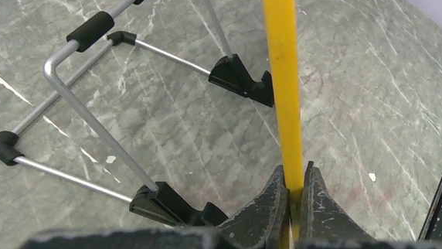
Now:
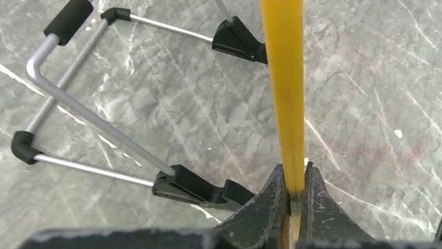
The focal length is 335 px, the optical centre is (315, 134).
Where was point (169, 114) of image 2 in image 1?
[155, 136]
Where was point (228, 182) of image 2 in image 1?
[208, 204]
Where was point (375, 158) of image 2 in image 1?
[349, 197]
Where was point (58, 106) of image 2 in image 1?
[44, 116]
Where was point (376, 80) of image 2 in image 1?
[354, 126]
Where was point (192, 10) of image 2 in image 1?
[188, 43]
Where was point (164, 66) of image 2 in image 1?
[155, 90]
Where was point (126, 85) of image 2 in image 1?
[115, 103]
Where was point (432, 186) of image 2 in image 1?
[401, 229]
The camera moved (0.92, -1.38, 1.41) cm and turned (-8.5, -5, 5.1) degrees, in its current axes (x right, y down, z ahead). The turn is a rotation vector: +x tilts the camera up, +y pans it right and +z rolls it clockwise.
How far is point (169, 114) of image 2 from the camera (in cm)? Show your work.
Same point in image 1: (155, 136)
Lens distortion: small
Without the rotation = (155, 136) rotated by (8.5, 5, -5.1) degrees = (187, 99)
Parallax in x = 187 - 169 = 18 px
Pixels from centre = 187 - 315 = -128 px
Depth = (focal length * move right - pixels from centre * move ahead) / parallax = (335 * 0.92 - (-128) * 1.41) / 18 = (308.2 - (-180.48)) / 18 = 488.68 / 18 = 27.1 cm
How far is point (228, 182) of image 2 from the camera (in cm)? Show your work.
Same point in image 1: (208, 204)
Lens distortion: small
Without the rotation = (208, 204) rotated by (8.5, 5, -5.1) degrees = (245, 160)
Parallax in y = 160 - 182 = -22 px
Pixels from centre = 160 - 134 = 26 px
Depth = (focal length * move down - pixels from centre * move ahead) / parallax = (335 * (-1.38) - 26 * 1.41) / (-22) = (-462.3 - 36.66) / (-22) = -498.96 / (-22) = 22.7 cm
